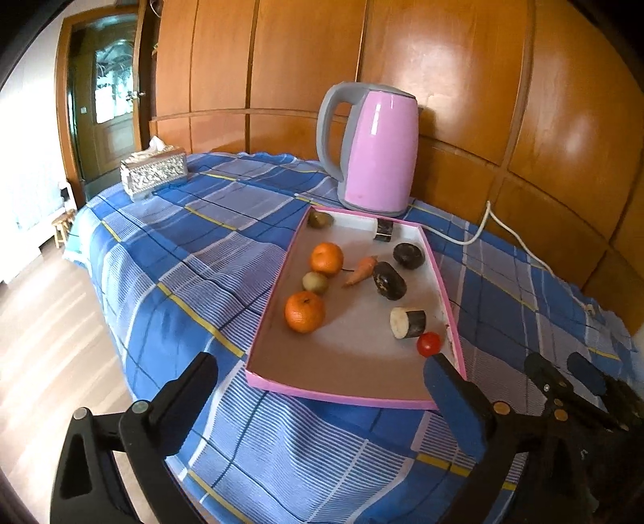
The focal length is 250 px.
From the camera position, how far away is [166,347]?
8.95 inches

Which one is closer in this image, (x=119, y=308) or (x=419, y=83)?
(x=119, y=308)

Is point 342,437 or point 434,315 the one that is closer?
point 342,437

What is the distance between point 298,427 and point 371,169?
39.2 centimetres

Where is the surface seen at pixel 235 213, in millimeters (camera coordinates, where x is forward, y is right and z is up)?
(424, -156, 124)

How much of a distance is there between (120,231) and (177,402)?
1.518 feet

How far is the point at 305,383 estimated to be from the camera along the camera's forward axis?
7.91 inches

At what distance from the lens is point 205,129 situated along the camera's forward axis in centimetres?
79.1

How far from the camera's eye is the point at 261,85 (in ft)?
1.895

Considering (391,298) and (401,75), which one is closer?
(391,298)

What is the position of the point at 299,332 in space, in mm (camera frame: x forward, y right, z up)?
(239, -21, -51)

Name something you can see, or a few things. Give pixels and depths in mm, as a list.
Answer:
- carrot (361,271): 300 mm
- pink-rimmed tray (277,385): 170 mm
- cherry tomato (429,344): 216 mm
- pink electric kettle (378,153): 370 mm

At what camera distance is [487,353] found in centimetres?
23.9

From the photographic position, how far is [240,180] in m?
0.542

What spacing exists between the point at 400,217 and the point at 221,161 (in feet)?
1.906

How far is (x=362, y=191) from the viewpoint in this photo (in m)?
0.419

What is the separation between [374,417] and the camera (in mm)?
182

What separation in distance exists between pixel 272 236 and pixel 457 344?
0.291 m
